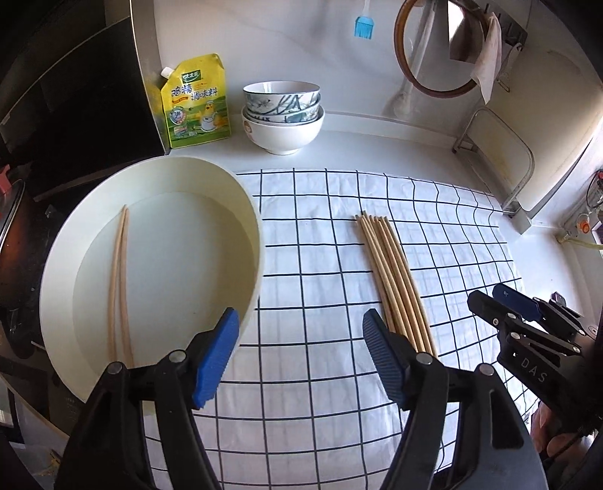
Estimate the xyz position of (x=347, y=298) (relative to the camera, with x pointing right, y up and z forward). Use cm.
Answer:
(5.1, -5.0, 24.8)

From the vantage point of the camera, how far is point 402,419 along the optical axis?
0.179m

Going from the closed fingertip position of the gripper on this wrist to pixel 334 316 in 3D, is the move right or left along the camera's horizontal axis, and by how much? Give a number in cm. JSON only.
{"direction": "right", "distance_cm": 3.6}

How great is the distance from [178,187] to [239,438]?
305 millimetres

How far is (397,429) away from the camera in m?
0.173

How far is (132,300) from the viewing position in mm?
198

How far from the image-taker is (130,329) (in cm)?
18.2

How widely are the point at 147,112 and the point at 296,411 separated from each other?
1.532 feet

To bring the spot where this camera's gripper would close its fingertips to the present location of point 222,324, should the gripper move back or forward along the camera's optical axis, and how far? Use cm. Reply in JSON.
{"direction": "back", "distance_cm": 3.2}

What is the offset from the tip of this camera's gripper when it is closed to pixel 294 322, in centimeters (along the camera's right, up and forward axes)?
(-0.6, -3.7, 9.9)

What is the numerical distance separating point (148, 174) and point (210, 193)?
0.096m

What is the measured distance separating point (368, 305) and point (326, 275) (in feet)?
0.192

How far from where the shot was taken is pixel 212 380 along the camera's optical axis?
76mm

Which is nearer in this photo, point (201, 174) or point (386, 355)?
point (386, 355)

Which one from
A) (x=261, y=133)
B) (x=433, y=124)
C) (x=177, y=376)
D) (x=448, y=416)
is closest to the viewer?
(x=177, y=376)

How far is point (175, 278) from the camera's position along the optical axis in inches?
8.58

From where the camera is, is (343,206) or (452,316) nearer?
(452,316)

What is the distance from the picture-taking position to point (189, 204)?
0.877 ft

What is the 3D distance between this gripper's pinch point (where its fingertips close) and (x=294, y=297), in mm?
114

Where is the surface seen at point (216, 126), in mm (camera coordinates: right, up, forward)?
(-159, 236, 363)

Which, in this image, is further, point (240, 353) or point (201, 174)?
point (201, 174)

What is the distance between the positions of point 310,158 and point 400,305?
276mm

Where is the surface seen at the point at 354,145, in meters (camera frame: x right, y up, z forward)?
(0.105, 0.209, 0.408)

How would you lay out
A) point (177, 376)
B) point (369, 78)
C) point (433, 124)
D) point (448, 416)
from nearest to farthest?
1. point (177, 376)
2. point (448, 416)
3. point (369, 78)
4. point (433, 124)

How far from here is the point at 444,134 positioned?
1.405 feet

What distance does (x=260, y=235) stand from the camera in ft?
0.609

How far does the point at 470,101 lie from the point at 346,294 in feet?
1.766
